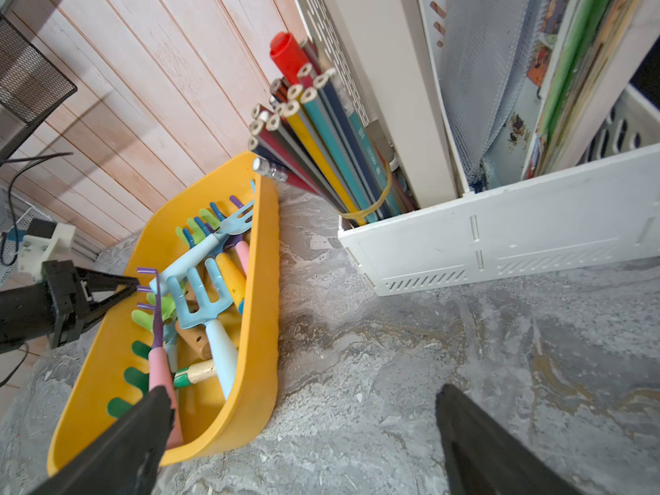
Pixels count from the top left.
Looking through the camera, the point at 423,149 is about 15 centimetres away.
The distance of the point at 434,138 from the point at 279,105 is about 8 centimetres.
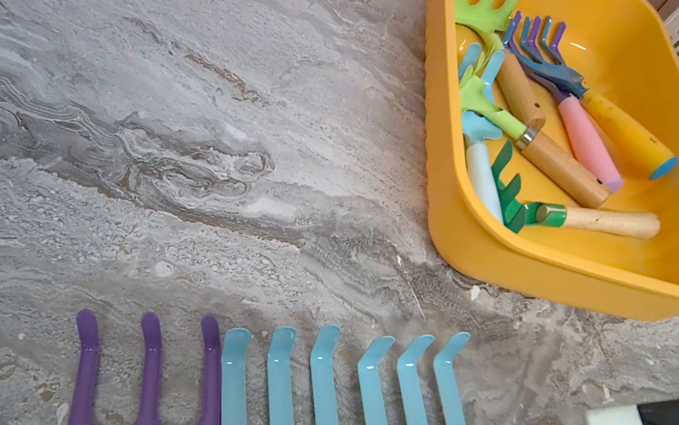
Looking through the camera, the point at 402,140 is about 37 centimetres away.
The distance of the point at 74,220 from the point at 456,379 is about 25 centimetres.
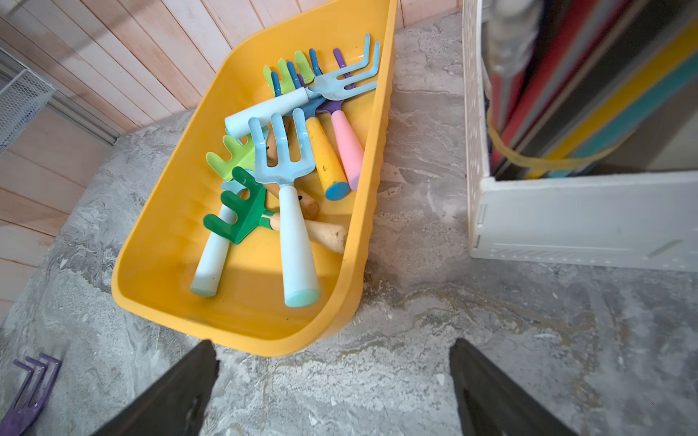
Looking through the camera, the point at 333,70 is about 33 centimetres away.
The distance of the point at 67,37 from the point at 265,42 is about 43 centimetres.
